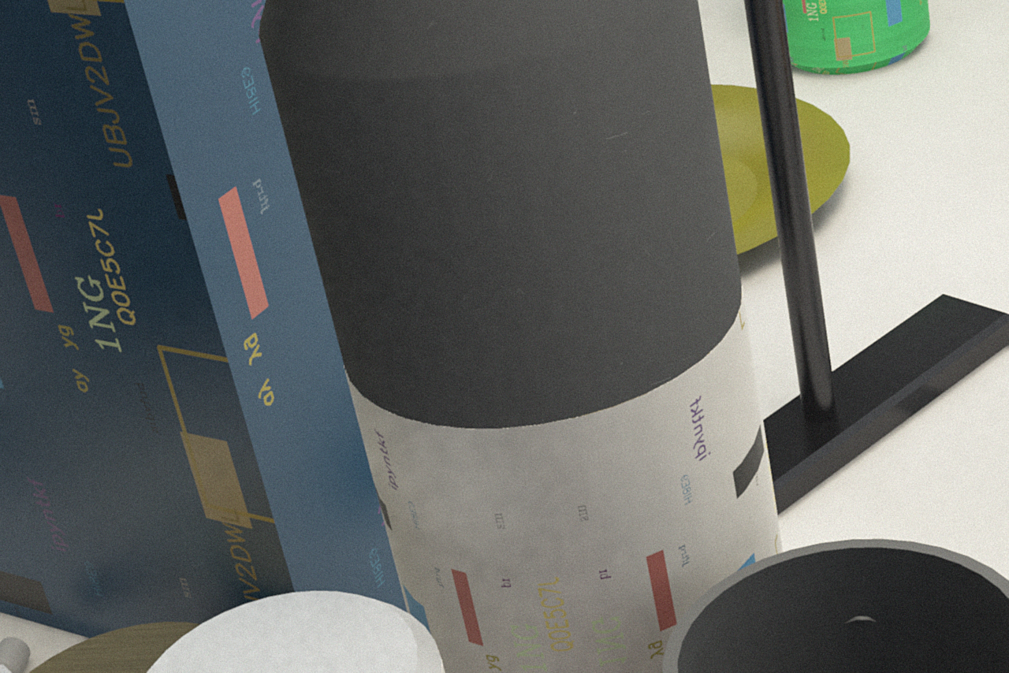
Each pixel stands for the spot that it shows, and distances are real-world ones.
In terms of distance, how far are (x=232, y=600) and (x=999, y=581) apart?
25.9 cm

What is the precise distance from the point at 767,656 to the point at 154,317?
0.199 m

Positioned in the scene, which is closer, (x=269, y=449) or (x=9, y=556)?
(x=269, y=449)

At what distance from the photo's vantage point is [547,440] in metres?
0.445

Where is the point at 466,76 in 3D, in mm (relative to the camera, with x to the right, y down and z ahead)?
(-7, -48, 406)

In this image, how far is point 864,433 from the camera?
68.5 centimetres

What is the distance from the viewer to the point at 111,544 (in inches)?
25.47

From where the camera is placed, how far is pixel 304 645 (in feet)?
1.476

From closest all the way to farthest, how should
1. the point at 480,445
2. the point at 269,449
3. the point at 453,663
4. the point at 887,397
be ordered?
the point at 480,445
the point at 453,663
the point at 269,449
the point at 887,397

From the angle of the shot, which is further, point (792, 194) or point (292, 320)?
point (792, 194)

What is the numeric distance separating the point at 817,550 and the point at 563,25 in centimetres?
12.6

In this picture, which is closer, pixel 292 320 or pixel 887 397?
pixel 292 320

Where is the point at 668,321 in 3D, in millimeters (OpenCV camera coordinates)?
(33, -3, 443)

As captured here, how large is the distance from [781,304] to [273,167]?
0.259 metres

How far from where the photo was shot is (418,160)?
0.417m

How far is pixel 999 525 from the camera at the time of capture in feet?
2.116

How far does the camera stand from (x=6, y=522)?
2.205ft

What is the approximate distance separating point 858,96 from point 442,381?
0.512 meters

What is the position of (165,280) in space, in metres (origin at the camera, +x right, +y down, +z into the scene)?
(-0.087, -0.015, 0.570)

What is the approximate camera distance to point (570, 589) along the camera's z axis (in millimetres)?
463

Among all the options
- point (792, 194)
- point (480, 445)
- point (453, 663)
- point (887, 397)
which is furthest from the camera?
point (887, 397)

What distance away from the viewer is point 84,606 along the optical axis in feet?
2.206

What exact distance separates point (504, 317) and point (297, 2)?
7.2 cm
